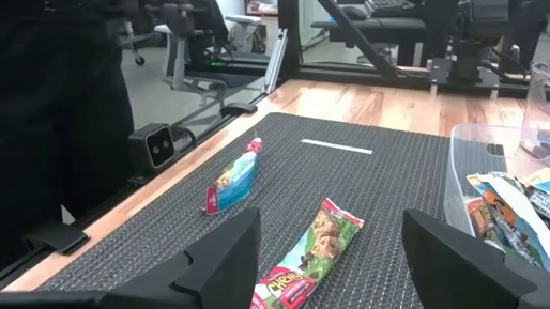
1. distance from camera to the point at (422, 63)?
Around 82.1 cm.
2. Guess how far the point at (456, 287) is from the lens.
Somewhere near 7.4 cm.
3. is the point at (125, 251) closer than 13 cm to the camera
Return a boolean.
False
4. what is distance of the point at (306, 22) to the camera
Roughly 75.1 cm.
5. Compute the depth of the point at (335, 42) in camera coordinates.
Maybe 79.9 cm.
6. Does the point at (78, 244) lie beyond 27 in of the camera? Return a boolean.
False
